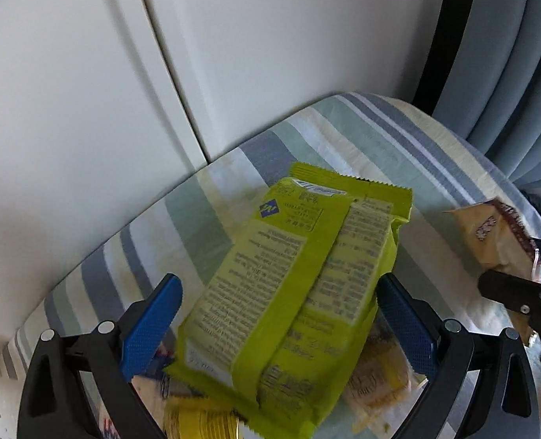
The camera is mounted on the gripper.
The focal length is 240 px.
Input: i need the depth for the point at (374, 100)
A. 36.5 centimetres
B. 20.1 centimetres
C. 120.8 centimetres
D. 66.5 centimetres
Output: B
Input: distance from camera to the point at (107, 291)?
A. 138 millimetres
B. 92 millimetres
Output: A
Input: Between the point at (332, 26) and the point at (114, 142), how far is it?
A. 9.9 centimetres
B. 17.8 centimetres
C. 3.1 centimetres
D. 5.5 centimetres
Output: B
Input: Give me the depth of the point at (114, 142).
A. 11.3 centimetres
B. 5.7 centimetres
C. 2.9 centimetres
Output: A
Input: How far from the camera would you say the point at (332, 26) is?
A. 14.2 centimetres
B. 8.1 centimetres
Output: A
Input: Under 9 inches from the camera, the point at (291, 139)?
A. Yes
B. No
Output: A
